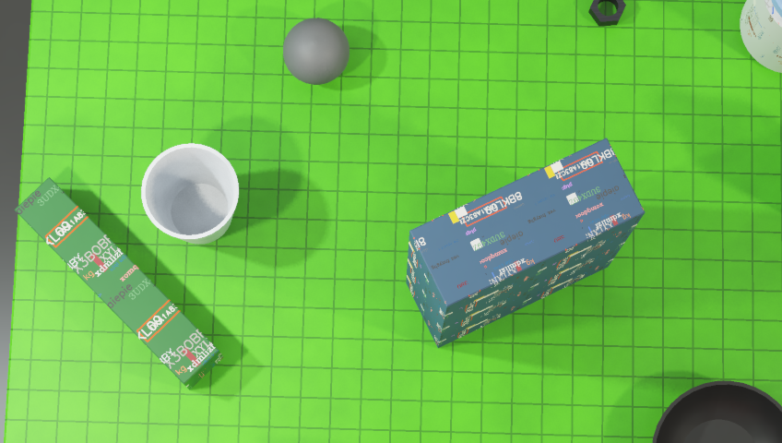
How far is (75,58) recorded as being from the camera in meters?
1.62

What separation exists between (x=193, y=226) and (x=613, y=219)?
0.39 meters

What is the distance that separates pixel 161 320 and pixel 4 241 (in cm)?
103.0

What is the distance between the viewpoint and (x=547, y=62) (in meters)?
1.62

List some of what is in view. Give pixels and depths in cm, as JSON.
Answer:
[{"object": "cup", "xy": [191, 193], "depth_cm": 159.3}, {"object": "nut", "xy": [604, 18], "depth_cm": 161.1}]

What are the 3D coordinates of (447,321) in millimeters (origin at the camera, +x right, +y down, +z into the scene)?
(41, 72, 1432)

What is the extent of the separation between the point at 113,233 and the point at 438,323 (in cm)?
29.4

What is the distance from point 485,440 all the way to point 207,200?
294 mm

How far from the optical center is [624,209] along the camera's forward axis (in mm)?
1360

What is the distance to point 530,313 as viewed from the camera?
1.58m

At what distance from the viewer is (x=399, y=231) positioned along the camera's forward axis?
5.223ft

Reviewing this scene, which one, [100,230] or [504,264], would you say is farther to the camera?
[100,230]

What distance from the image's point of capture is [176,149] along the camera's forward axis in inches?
59.69

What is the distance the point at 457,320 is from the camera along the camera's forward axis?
1.46 m

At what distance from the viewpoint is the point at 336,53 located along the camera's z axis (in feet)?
5.15

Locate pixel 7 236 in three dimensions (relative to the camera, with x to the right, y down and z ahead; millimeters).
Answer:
(-487, 19, 2512)

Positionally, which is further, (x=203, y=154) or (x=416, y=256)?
(x=203, y=154)
